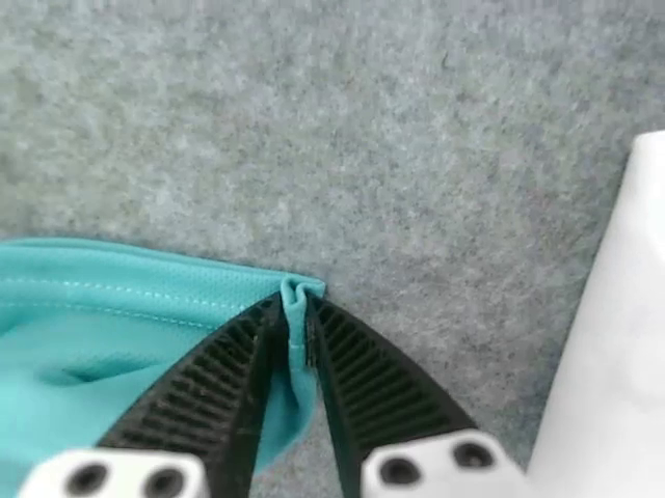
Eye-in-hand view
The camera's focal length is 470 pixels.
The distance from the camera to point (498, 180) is 11.9 centimeters.
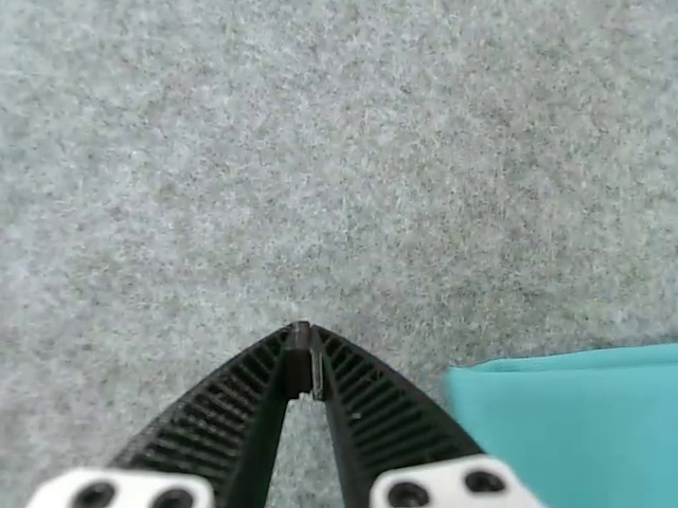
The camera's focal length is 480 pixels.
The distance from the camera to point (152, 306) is 15.2 centimeters.
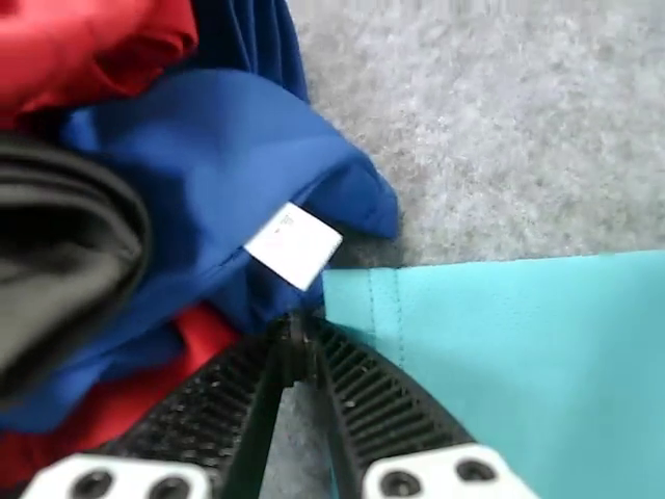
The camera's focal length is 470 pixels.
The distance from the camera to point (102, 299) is 8.6 centimeters.
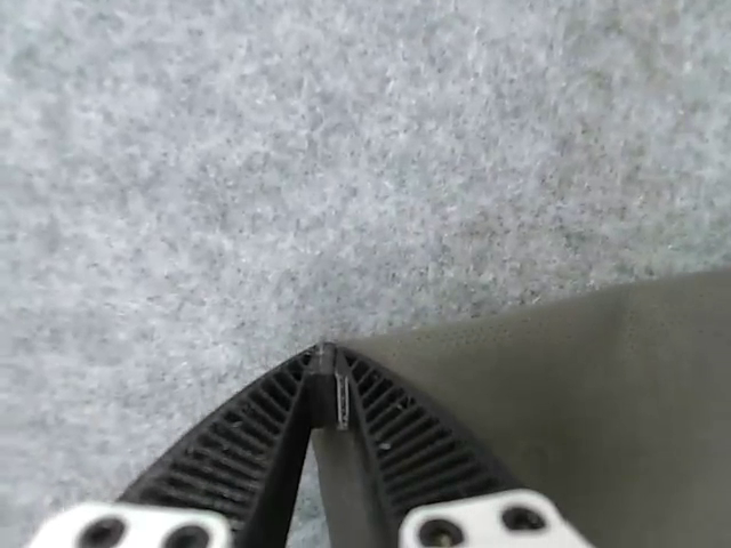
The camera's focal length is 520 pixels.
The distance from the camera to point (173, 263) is 11.8 centimeters.
